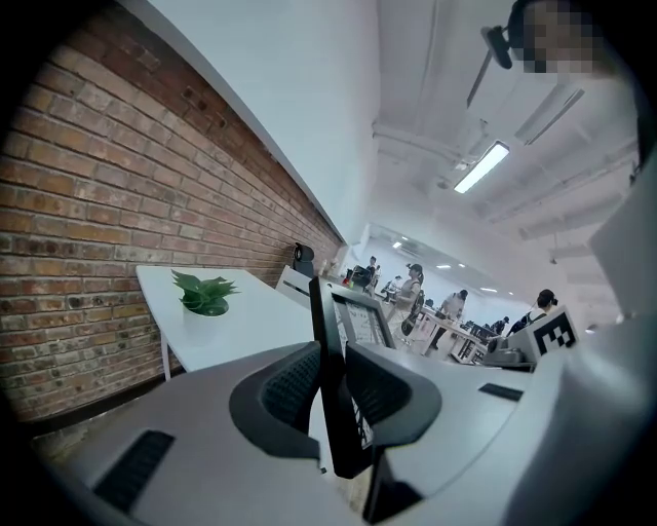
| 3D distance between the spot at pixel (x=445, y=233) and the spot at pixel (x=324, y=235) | 2.64m |
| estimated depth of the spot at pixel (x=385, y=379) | 0.07m |
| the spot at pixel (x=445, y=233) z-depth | 2.87m |
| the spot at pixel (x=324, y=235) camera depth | 2.20m |
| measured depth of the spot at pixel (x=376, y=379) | 0.07m |
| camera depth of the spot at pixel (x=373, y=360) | 0.08m |
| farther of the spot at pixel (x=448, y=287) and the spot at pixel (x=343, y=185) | The spot at pixel (x=448, y=287) |
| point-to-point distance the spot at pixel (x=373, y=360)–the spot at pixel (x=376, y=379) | 0.01m |
